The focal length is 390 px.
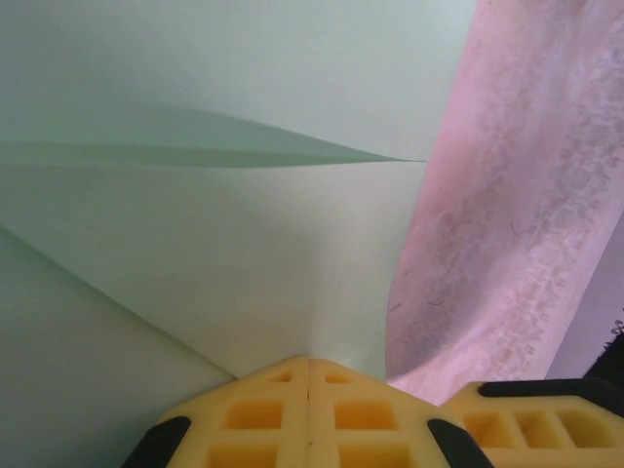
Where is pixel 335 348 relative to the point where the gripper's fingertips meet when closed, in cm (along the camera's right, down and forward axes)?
(0.7, -0.5, 0.6)

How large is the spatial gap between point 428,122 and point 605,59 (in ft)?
0.478

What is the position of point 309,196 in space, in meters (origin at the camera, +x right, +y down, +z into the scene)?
(0.001, -0.008, 0.073)

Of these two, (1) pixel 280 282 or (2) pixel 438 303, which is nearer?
(1) pixel 280 282

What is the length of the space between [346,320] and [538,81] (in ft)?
0.353

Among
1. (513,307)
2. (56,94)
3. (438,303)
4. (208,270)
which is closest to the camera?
(56,94)

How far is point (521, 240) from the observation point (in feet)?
0.608

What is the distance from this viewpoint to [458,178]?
11.5cm

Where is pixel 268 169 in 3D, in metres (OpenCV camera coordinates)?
(-0.006, -0.011, 0.064)

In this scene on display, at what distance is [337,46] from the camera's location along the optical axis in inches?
2.57

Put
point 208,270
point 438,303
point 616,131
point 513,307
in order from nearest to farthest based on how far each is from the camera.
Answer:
point 208,270
point 438,303
point 513,307
point 616,131

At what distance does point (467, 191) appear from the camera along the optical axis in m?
0.123

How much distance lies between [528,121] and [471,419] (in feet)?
0.355

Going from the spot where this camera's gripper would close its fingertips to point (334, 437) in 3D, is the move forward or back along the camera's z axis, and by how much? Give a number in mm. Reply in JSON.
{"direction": "back", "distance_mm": 36}

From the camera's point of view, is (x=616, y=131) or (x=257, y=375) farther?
(x=616, y=131)

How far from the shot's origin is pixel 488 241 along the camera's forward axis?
0.154 meters

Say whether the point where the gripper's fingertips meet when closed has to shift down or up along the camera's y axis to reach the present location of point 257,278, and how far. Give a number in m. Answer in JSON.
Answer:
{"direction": "up", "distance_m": 0.027}

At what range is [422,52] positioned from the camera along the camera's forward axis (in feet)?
0.268

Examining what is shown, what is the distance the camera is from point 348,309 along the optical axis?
0.097m

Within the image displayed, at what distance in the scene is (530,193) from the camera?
0.556 feet

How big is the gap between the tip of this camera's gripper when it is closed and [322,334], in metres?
0.011

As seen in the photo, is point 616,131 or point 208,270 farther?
point 616,131

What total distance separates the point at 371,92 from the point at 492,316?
0.168 m

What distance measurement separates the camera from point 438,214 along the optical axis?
115mm

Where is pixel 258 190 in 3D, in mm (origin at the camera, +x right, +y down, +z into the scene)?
(-8, -8, 64)

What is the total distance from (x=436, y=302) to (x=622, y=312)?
53.8cm
